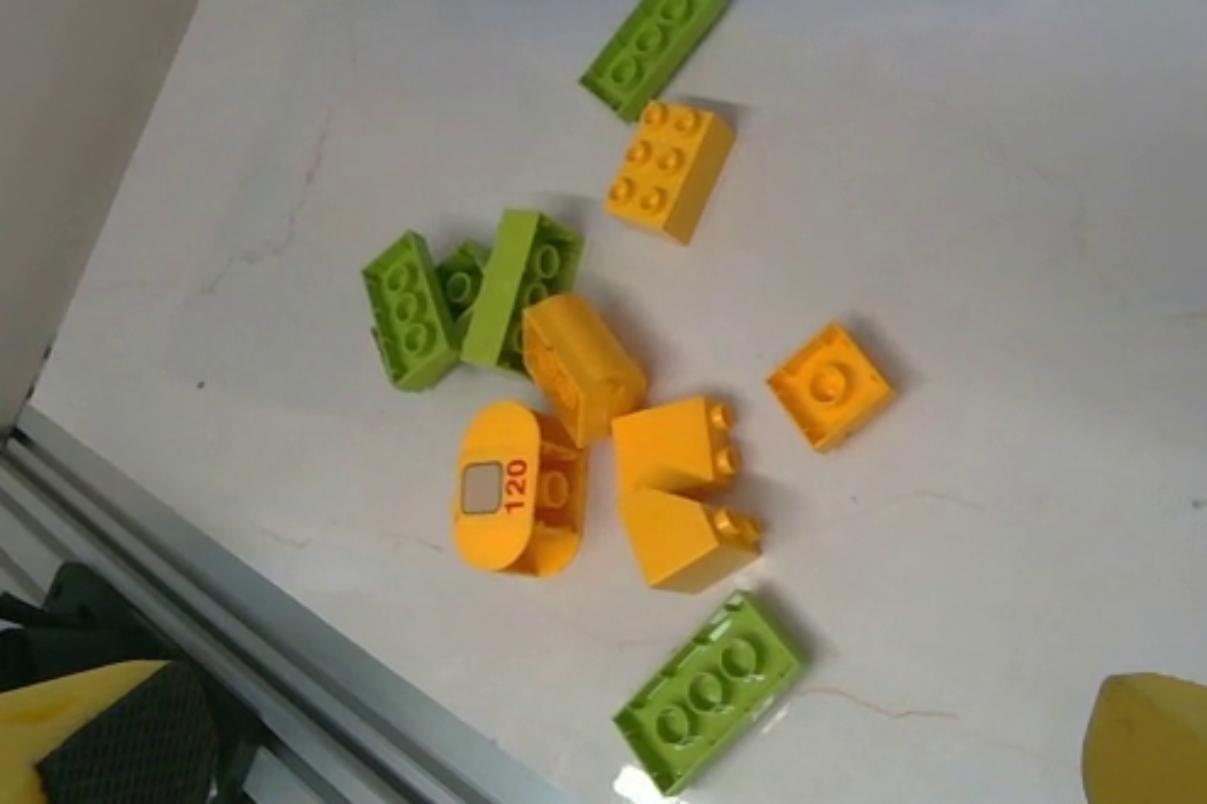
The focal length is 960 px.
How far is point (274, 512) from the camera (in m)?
0.462
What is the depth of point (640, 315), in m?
0.374
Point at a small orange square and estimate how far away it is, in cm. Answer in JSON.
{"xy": [830, 383], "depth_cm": 31.5}
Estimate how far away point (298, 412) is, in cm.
47.2
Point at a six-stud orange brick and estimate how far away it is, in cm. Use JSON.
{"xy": [671, 169], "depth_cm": 35.5}
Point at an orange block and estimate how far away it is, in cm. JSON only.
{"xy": [581, 366], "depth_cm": 34.4}
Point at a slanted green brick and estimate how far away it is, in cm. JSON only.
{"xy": [654, 40], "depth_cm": 39.7}
